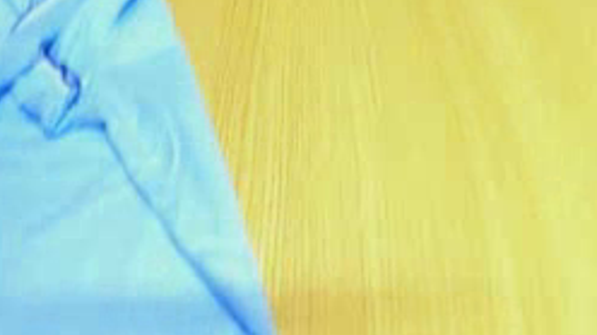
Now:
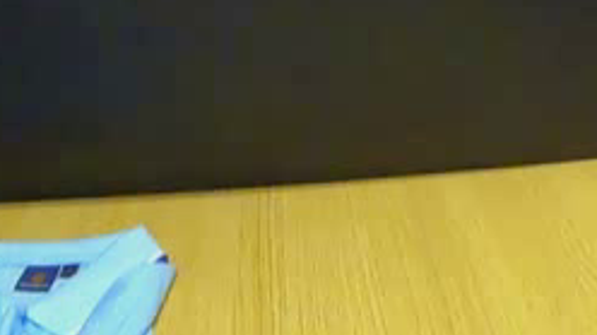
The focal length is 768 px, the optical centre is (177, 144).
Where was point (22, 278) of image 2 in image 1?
out of view
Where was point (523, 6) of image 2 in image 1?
out of view
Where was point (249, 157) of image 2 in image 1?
out of view
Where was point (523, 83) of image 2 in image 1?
out of view
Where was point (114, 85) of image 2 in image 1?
out of view
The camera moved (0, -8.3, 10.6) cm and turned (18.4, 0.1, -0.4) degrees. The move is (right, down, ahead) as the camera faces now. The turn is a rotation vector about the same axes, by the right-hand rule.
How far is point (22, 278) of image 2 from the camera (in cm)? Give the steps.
In image 1: out of view, so can't triangulate
Depth by eye ≈ 54.7 cm
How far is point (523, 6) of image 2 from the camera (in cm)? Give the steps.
In image 1: out of view, so can't triangulate
Depth by eye ≈ 49.3 cm
